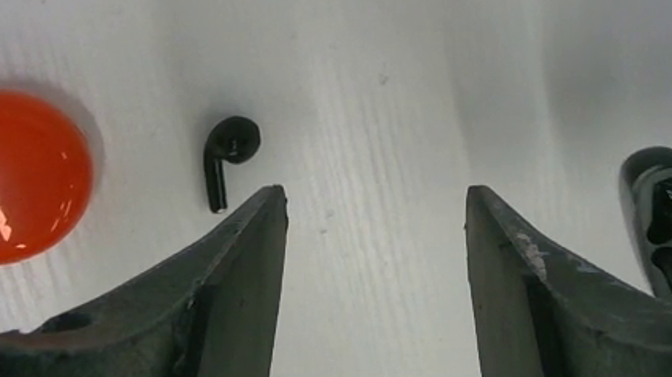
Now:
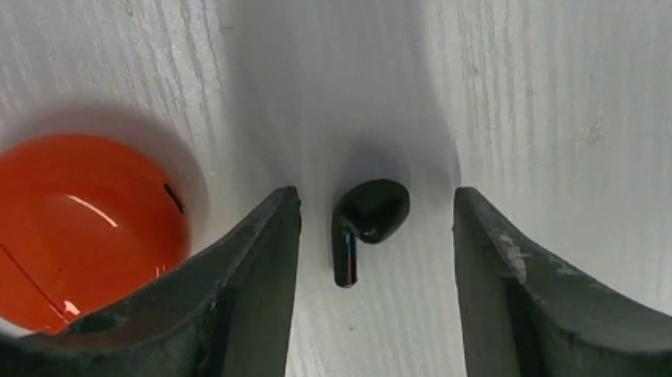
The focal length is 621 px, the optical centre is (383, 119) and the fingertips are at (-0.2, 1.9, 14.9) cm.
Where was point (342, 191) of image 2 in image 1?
[210, 127]
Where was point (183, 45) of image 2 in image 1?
[81, 23]
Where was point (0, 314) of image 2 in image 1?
out of view
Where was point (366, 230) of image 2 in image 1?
[229, 152]
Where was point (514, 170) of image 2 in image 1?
[332, 105]
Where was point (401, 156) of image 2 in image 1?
[250, 98]
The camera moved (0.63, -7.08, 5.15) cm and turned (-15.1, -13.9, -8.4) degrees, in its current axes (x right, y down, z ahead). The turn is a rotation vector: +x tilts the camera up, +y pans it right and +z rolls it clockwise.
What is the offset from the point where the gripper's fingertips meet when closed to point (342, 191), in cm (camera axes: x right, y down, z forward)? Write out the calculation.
Match in image 1: (210, 127)
Lens distortion: small
Without the rotation = (210, 127) rotated by (15.1, 13.9, 8.4) degrees = (375, -52)
Shift in y = -52 − 191 = -243 px
Pixels from centre = -52 − 119 = -171 px
Depth = (focal length × move down − pixels from centre × move ahead) ÷ shift = (621 × (-7.08) − (-171) × 5.15) ÷ (-243) = (-4396.68 − (-880.65)) ÷ (-243) = -3516.03 ÷ (-243) = 14.5 cm
Right of the camera = (x − centre x) × depth ÷ focal length = (342 − 383) × 14.5 ÷ 621 = -1.0 cm
Down from the camera = (y − centre y) × depth ÷ focal length = (191 − 119) × 14.5 ÷ 621 = 1.7 cm
From the fingertips = (right, down, depth) − fingertips = (-1.0, 1.7, 14.5) − (-0.2, 1.9, 14.9) = (-0.8, -0.2, -0.4) cm
Between the fingers? yes
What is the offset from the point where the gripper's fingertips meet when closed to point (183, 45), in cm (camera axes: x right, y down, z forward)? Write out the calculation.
Match in image 1: (81, 23)
Lens distortion: small
Without the rotation = (81, 23) rotated by (15.1, 13.9, 8.4) degrees = (262, -174)
Shift in y = -174 − 45 = -219 px
Pixels from centre = -174 − 119 = -293 px
Depth = (focal length × move down − pixels from centre × move ahead) ÷ shift = (621 × (-7.08) − (-293) × 5.15) ÷ (-219) = (-4396.68 − (-1508.95)) ÷ (-219) = -2887.73 ÷ (-219) = 13.2 cm
Right of the camera = (x − centre x) × depth ÷ focal length = (183 − 383) × 13.2 ÷ 621 = -4.3 cm
Down from the camera = (y − centre y) × depth ÷ focal length = (45 − 119) × 13.2 ÷ 621 = -1.6 cm
From the fingertips = (right, down, depth) − fingertips = (-4.3, -1.6, 13.2) − (-0.2, 1.9, 14.9) = (-4.1, -3.5, -1.7) cm
Between the fingers? no
